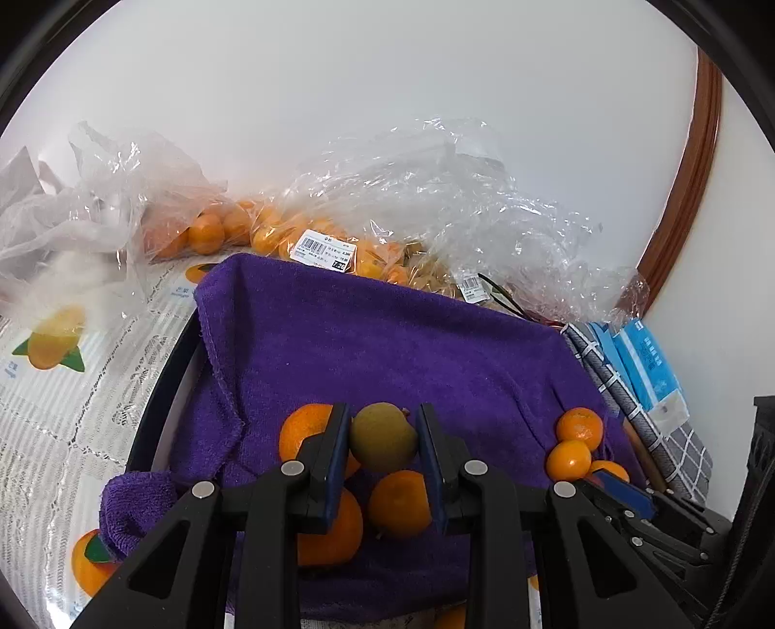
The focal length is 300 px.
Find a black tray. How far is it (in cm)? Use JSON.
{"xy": [150, 411], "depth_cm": 9.7}
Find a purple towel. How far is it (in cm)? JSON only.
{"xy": [388, 349], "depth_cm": 22.7}
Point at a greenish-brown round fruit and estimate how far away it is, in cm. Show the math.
Pixel: (383, 438)
Edge pixels: (354, 457), (407, 421)
Apparent size = sqrt((407 - 354)^2 + (457 - 421)^2) = 64 px
True size: about 2.5 cm
Depth = focal length * true size / apparent size = 300 * 2.5 / 64 = 11.7 cm
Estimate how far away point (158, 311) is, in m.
0.18
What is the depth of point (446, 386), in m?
0.21
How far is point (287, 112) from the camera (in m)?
0.26
